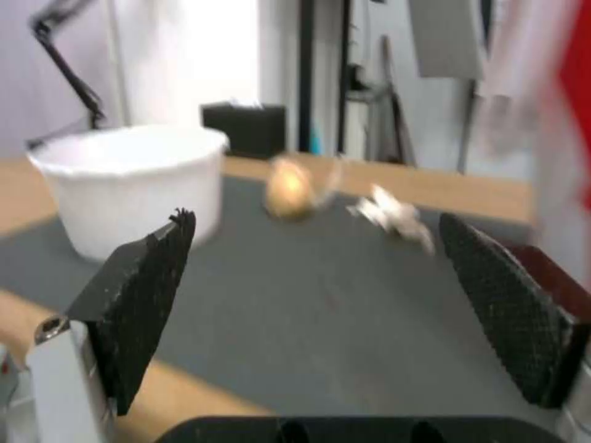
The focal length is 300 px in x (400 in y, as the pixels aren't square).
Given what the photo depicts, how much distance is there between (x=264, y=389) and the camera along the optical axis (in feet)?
0.76

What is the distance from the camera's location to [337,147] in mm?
1543

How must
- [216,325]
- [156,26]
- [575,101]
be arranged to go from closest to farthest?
[575,101], [216,325], [156,26]

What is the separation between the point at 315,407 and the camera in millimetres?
218

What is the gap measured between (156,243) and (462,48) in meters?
1.79

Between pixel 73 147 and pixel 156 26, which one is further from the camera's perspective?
pixel 156 26

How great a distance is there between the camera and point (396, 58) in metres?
2.68

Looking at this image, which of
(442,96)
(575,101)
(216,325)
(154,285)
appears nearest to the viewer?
(154,285)

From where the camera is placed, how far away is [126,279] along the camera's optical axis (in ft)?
0.27

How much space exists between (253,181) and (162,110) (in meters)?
0.56

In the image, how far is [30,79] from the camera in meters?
1.09

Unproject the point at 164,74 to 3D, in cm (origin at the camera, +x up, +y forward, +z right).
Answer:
(34.9, 96.5, -42.4)

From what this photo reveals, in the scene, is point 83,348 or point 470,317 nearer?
point 83,348

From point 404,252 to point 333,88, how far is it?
1252 mm

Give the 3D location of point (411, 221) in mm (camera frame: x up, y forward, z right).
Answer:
(-3, 411, 158)

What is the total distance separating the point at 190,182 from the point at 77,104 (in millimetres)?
1038

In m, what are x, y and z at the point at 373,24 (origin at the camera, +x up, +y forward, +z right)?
(1.305, 2.689, 0.693)

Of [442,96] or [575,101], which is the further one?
[442,96]

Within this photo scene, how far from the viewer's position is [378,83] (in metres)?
2.75

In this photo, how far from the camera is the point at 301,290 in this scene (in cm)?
32.8

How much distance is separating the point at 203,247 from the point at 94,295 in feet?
1.10

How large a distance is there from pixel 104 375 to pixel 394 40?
3.00 m

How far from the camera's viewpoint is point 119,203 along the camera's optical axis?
31.8 cm
